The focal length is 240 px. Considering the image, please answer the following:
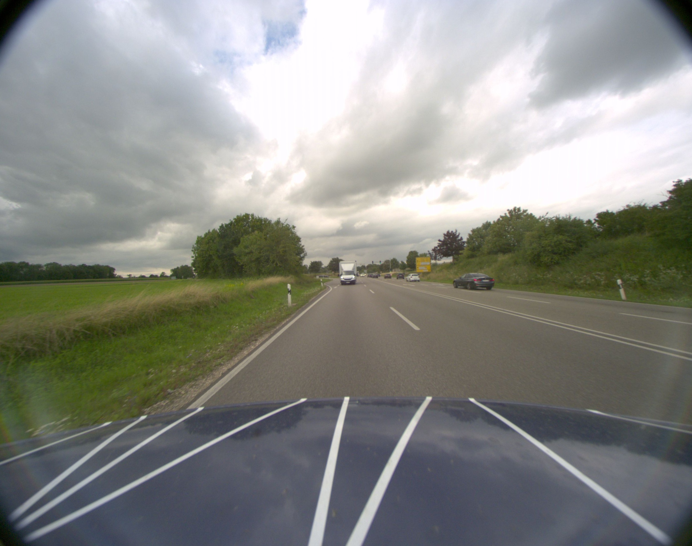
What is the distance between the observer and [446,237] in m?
49.9

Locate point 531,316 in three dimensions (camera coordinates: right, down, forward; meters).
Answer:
(6.56, 1.46, 8.66)

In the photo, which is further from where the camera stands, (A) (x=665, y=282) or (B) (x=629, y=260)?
(B) (x=629, y=260)

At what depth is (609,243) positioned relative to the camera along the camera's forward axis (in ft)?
64.4

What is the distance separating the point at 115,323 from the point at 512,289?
24581 mm

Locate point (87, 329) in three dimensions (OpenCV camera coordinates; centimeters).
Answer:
(-560, 116, 524)

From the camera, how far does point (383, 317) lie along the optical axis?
8774mm

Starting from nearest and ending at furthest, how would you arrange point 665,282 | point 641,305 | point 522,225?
point 641,305 < point 665,282 < point 522,225

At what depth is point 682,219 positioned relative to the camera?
13.1m

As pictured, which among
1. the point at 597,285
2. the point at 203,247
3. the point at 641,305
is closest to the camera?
the point at 641,305

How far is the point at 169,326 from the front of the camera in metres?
7.37

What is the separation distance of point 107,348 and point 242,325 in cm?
340

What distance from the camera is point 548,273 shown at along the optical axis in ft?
71.0

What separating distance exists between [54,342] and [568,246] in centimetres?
3017

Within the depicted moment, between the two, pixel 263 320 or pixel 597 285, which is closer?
pixel 263 320

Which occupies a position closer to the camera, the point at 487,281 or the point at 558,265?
the point at 487,281

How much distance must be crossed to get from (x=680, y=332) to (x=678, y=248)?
47.9 feet

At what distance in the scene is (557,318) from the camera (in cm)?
834

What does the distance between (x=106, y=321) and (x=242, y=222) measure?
33.4 metres

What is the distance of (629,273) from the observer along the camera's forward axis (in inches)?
603

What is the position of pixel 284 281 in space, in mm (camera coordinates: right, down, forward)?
(-6067, 611, 23641)

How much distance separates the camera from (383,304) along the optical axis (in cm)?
1220

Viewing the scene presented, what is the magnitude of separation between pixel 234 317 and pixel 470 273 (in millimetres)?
34980
